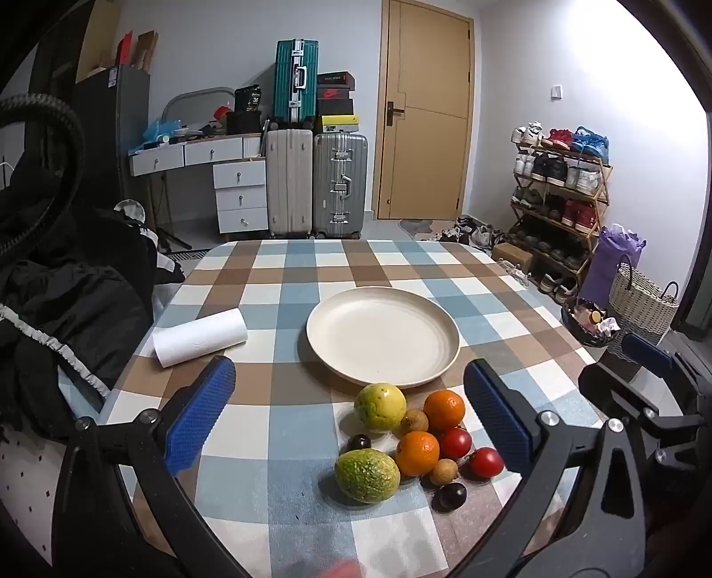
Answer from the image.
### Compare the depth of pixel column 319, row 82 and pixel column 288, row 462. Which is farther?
Pixel column 319, row 82

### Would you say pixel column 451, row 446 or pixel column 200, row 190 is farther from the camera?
Pixel column 200, row 190

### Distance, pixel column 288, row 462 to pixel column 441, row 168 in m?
About 2.97 m

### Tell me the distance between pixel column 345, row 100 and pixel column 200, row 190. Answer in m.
About 1.52 m

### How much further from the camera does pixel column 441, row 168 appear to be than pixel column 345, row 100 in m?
About 0.82 m

